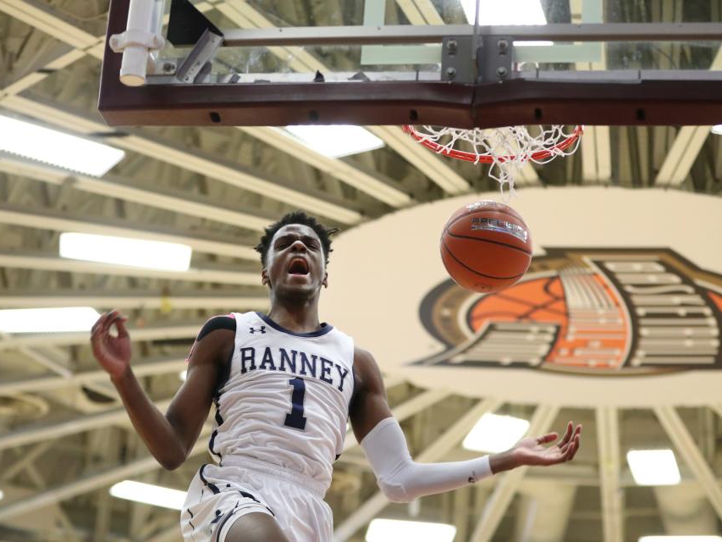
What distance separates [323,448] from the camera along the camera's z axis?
5078mm

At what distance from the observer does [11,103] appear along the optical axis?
1112 centimetres

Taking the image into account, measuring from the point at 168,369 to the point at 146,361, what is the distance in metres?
0.33

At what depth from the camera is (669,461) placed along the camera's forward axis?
18658 mm

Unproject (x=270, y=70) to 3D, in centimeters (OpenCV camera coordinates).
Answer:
(-49, -107, 624)

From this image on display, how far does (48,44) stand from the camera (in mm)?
10858

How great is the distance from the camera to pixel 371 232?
12.5 meters

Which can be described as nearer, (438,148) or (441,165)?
(438,148)

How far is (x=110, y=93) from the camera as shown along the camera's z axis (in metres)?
6.03

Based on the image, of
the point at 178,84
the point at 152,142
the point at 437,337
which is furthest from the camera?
the point at 437,337

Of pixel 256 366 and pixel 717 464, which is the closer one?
pixel 256 366

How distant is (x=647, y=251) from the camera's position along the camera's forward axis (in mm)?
12556

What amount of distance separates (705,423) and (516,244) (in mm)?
12094

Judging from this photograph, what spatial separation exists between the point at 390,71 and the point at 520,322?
7.92m

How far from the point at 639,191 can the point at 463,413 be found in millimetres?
7660

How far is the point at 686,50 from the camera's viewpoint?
6.00 m

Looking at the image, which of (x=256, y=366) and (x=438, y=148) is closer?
(x=256, y=366)

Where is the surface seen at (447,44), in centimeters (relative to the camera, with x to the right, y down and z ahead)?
(45, -118, 607)

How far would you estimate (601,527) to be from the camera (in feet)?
69.6

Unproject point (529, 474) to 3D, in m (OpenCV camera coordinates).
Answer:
(2.85, 3.44, 19.67)

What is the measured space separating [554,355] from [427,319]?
175 cm

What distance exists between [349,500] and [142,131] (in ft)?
35.2

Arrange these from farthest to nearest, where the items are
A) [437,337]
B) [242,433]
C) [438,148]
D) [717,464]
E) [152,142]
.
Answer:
[717,464], [437,337], [152,142], [438,148], [242,433]
